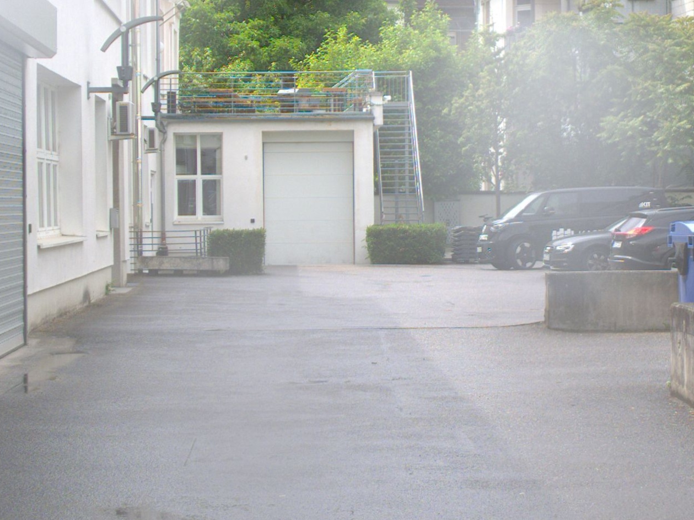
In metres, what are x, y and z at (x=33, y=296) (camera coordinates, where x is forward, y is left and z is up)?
(20.34, 3.39, -0.39)

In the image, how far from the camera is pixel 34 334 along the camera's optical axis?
802 inches

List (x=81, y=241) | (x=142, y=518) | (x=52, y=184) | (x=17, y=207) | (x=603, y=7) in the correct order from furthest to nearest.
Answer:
1. (x=603, y=7)
2. (x=81, y=241)
3. (x=52, y=184)
4. (x=17, y=207)
5. (x=142, y=518)

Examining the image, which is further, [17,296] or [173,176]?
[173,176]

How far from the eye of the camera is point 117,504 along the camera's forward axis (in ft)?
34.3

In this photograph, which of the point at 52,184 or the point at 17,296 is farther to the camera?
the point at 52,184

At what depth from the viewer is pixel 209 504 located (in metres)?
10.4

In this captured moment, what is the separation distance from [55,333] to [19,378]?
4.22 meters

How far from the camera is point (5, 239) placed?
1838cm

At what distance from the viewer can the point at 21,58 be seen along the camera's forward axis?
19470 mm

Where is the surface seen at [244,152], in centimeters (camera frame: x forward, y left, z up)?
(5027, 273, 285)

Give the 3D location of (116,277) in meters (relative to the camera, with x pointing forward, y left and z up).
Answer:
(29.24, 3.58, -0.28)

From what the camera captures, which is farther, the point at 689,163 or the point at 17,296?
the point at 689,163

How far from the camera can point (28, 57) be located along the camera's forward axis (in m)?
19.9

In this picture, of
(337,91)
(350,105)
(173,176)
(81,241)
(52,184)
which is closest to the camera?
(52,184)

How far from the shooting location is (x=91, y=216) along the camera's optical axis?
2669 centimetres

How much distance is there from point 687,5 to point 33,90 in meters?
47.0

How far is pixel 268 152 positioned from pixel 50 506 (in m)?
40.2

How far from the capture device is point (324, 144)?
5100 centimetres

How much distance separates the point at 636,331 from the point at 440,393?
617cm

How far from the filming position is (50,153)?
21.6 metres

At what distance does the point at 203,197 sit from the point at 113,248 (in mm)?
22207

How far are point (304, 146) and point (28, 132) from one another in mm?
31134
